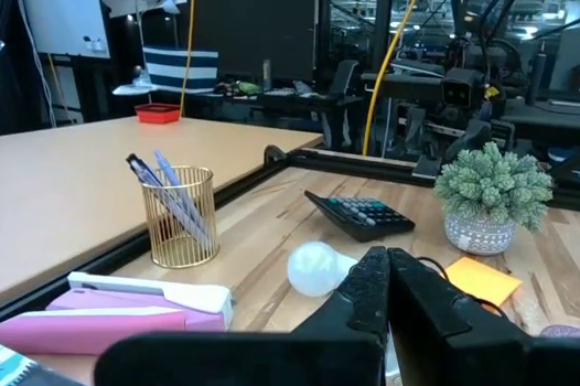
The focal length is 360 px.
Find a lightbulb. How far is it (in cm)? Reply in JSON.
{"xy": [317, 266], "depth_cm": 35.8}
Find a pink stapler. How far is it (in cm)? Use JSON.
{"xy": [99, 291], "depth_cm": 32.0}
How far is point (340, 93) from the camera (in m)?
2.716
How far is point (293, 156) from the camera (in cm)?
82.9
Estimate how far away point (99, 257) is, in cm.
38.8
